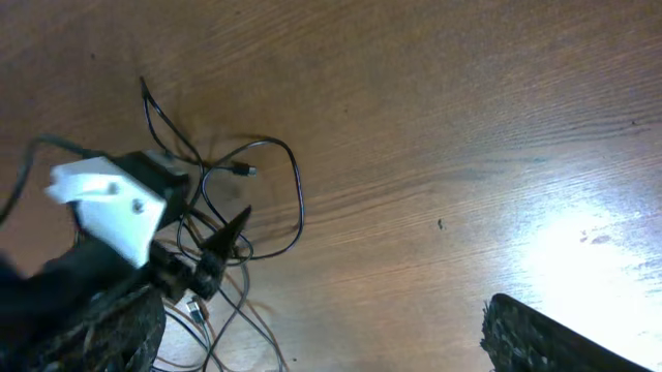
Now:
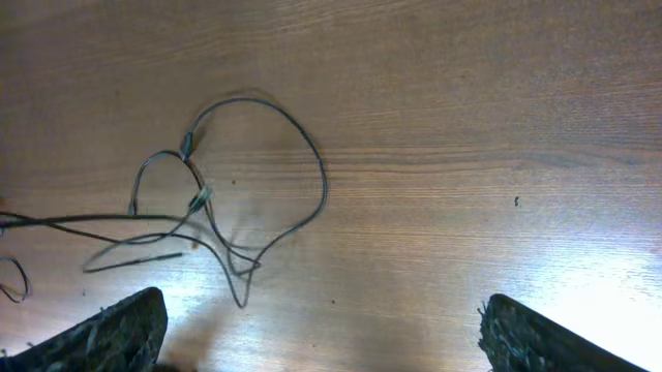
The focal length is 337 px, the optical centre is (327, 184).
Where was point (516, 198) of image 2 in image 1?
[439, 221]
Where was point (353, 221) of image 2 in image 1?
[286, 281]
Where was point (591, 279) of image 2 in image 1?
[532, 280]
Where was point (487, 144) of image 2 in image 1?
[393, 174]
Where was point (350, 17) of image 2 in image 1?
[206, 73]
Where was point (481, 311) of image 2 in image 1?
[438, 334]
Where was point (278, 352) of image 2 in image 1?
out of view
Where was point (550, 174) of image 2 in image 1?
[465, 190]
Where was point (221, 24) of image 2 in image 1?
[73, 111]
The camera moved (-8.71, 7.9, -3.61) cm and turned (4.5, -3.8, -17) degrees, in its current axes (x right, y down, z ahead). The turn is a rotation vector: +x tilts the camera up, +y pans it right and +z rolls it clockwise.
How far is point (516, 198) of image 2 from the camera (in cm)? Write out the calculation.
In image 1: (439, 221)
Lens distortion: small
With the camera's turn undone = (439, 221) rotated by (-4.5, 3.8, 17) degrees = (446, 285)
Shift in y = 285 - 198 = 87 px
Pixels from centre = 285 - 184 = 101 px
Depth = (focal length * move down - pixels from centre * move ahead) / shift = (337 * 7.9 - 101 * (-3.61)) / 87 = (2662.3 - (-364.61)) / 87 = 3026.91 / 87 = 34.8 cm
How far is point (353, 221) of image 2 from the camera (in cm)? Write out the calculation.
In image 1: (286, 281)
Lens distortion: small
With the camera's turn undone = (286, 281) rotated by (-4.5, 3.8, 17) degrees = (277, 296)
Shift in x = 277 - 353 = -76 px
Pixels from centre = 277 - 327 = -50 px
Depth = (focal length * move right - pixels from centre * move ahead) / shift = (337 * (-8.71) - (-50) * (-3.61)) / (-76) = (-2935.27 - 180.5) / (-76) = -3115.77 / (-76) = 41.0 cm
